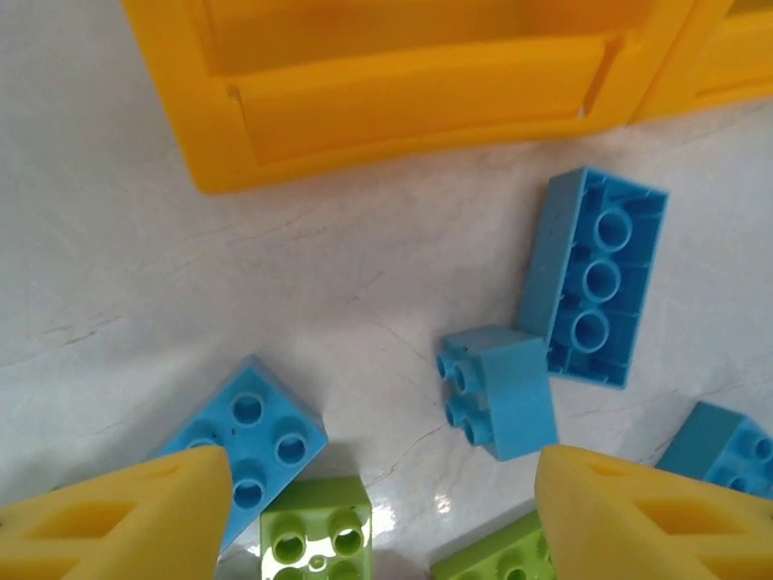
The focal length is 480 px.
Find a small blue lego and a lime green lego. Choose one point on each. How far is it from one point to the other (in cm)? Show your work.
Small blue lego: pixel (498, 389), depth: about 13.0 cm
Lime green lego: pixel (317, 532), depth: about 13.3 cm
Gap across the image: about 6.5 cm
Depth gap = 13.3 - 13.0 = 0.3 cm
Distance = sqrt(gap across the image^2 + depth gap^2) = sqrt(6.5^2 + 0.3^2) = 6.5 cm
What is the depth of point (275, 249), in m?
0.146
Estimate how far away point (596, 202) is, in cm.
14.7
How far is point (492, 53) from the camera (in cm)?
11.0
